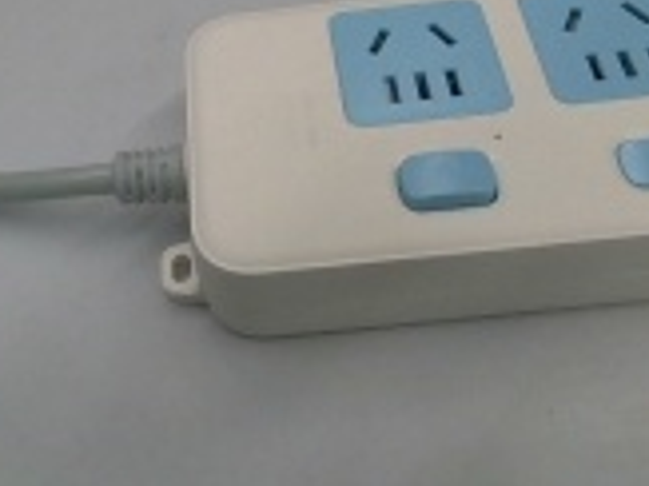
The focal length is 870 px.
Between the surface at (173, 21) and the surface at (360, 276), the nearer to the camera turns out to be the surface at (360, 276).
The z-distance from the camera to the surface at (145, 1) is 242 millimetres.
Taking depth into account, the surface at (523, 420) and the surface at (173, 21) are 140 millimetres apart.
